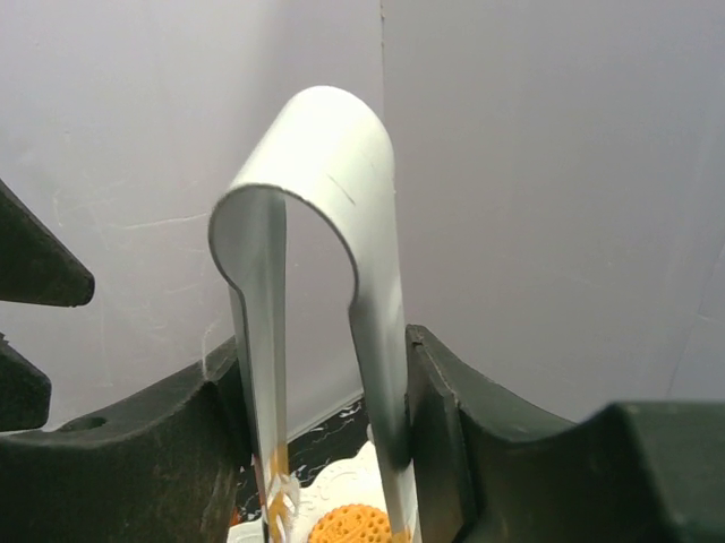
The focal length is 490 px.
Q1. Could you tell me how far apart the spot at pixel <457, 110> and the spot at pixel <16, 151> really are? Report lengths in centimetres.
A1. 45.6 centimeters.

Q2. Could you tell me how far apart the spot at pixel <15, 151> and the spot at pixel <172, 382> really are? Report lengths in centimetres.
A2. 42.0 centimeters.

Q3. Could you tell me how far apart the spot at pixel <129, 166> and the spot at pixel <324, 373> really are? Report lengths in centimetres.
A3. 41.5 centimeters.

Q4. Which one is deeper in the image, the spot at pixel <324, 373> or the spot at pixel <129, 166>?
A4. The spot at pixel <324, 373>.

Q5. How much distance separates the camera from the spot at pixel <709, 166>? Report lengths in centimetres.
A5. 43.4 centimeters.

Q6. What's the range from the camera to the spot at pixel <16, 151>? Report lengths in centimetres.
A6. 40.7 centimeters.

